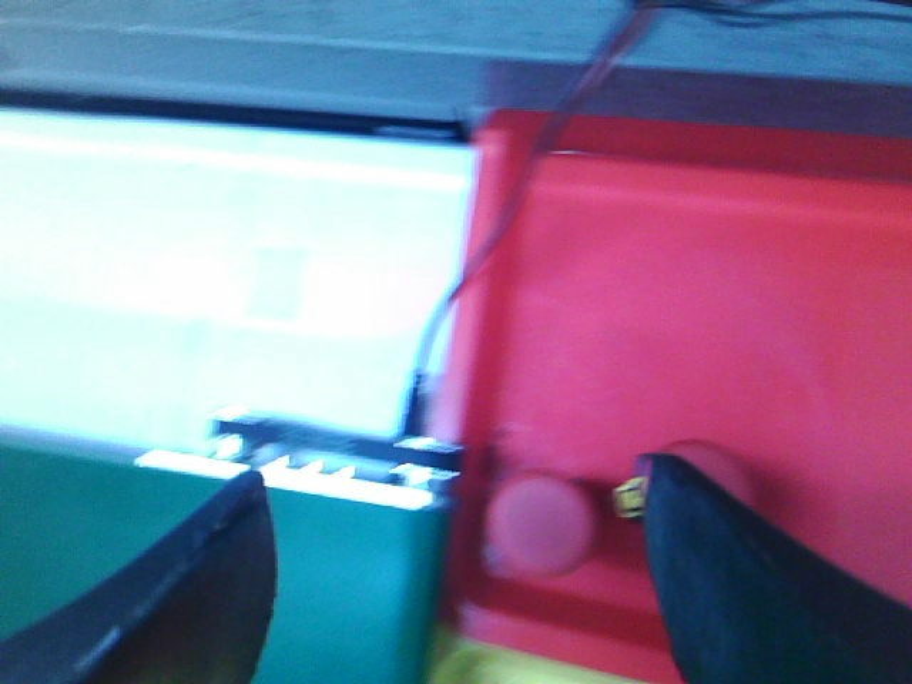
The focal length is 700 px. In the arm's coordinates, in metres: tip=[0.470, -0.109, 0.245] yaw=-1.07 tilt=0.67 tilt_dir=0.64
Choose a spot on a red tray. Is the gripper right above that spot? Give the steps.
Red tray: pixel (691, 281)
Going straight down, the gripper lands at: (514, 530)
Error right in the picture ≈ 0.087 m
Error up in the picture ≈ 0.114 m
Picture right, in the arm's axes = (cos(yaw), sin(yaw)) = (cos(-1.07), sin(-1.07)) = (0.480, -0.877)
Picture up, in the arm's axes = (-sin(yaw), cos(yaw)) = (0.877, 0.480)
Move = error right × picture right + error up × picture up = 0.087 × (0.480, -0.877) + 0.114 × (0.877, 0.480) = (0.142, -0.022) m
Target = tip + move = (0.470, -0.109) + (0.142, -0.022) = (0.612, -0.131) m
Distance to move = √(0.142² + (-0.022)²) = 0.144 m
Lined up (within 0.02 m)? 0.144 ≥ 0.02, so no
